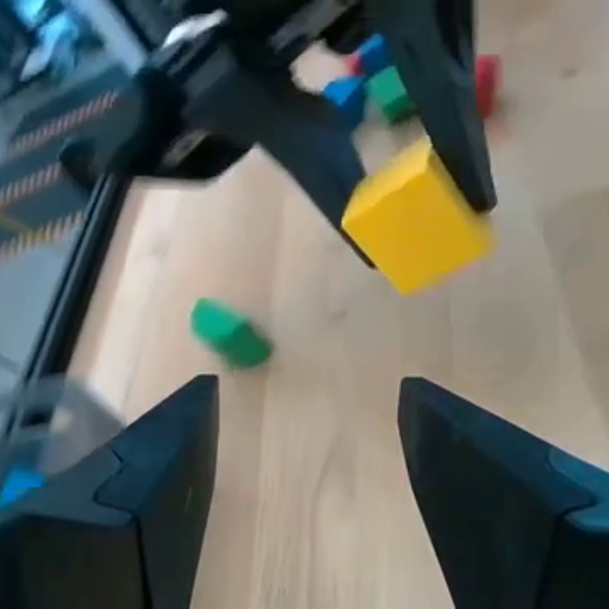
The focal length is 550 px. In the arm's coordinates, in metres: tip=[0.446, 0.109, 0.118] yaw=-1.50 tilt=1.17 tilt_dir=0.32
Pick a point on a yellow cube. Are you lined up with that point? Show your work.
Yellow cube: at (413, 225)
Where the gripper would land if lowered vertically: (474, 577)
Error right in the image ≈ 0.026 m (as if seen from straight overhead; perspective puts the point's pixel left of the landing spot)
Error up in the image ≈ 0.054 m
Image right, in the arm's axes = (cos(yaw), sin(yaw)) = (cos(-1.50), sin(-1.50)) = (0.071, -0.997)
Image up, in the arm's axes = (-sin(yaw), cos(yaw)) = (0.997, 0.071)
Move = error right * image right + error up * image up = 0.026 * (0.071, -0.997) + 0.054 * (0.997, 0.071) = (0.056, -0.022) m
Target = tip + move = (0.446, 0.109) + (0.056, -0.022) = (0.502, 0.087) m
Distance to move = sqrt(0.056^2 + (-0.022)^2) = 0.060 m
Lined up (within 0.02 m)? 0.060 >= 0.02, so no
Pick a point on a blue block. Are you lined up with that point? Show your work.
Blue block: at (352, 83)
Where the gripper would land if lowered vertically: (474, 577)
Error right in the image ≈ 0.006 m (as if seen from straight overhead; perspective puts the point's pixel left of the landing spot)
Error up in the image ≈ 0.295 m
Image right, in the arm's axes = (cos(yaw), sin(yaw)) = (cos(-1.50), sin(-1.50)) = (0.071, -0.997)
Image up, in the arm's axes = (-sin(yaw), cos(yaw)) = (0.997, 0.071)
Move = error right * image right + error up * image up = 0.006 * (0.071, -0.997) + 0.295 * (0.997, 0.071) = (0.295, 0.015) m
Target = tip + move = (0.446, 0.109) + (0.295, 0.015) = (0.741, 0.124) m
Distance to move = sqrt(0.295^2 + 0.015^2) = 0.295 m
Lined up (within 0.02 m)? 0.295 >= 0.02, so no
